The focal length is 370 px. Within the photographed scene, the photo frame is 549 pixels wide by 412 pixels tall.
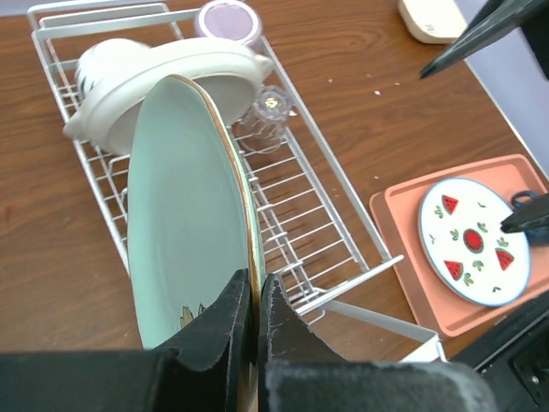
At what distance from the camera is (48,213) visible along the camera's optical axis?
43.5 cm

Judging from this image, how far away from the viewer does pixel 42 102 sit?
0.49 meters

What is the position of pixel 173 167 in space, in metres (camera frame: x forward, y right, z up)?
(0.204, -0.056, 0.021)

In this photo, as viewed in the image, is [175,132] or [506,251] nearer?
[175,132]

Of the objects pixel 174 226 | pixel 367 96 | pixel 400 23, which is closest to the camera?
pixel 174 226

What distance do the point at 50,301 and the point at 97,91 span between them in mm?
248

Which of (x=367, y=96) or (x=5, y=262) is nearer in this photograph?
(x=5, y=262)

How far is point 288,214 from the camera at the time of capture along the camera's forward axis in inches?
20.34

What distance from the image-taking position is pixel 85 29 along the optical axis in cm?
42.6

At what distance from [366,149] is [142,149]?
0.45m

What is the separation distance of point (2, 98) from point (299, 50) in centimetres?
45.6

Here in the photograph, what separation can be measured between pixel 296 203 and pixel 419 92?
372 millimetres

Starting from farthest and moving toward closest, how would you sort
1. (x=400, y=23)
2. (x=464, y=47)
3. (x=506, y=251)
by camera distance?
(x=400, y=23)
(x=506, y=251)
(x=464, y=47)

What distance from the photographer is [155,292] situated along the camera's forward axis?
229 millimetres

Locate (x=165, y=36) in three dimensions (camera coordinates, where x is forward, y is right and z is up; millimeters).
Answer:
(576, -171, 265)

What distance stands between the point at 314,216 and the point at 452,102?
0.41 metres

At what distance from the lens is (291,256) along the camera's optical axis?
49.1 centimetres

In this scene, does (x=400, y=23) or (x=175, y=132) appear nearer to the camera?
(x=175, y=132)

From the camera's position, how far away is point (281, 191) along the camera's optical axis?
529mm

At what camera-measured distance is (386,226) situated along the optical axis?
54.1 centimetres

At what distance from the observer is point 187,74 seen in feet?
0.99

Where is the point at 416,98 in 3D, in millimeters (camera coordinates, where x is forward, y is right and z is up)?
(692, 271, 204)

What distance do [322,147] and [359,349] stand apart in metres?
0.27
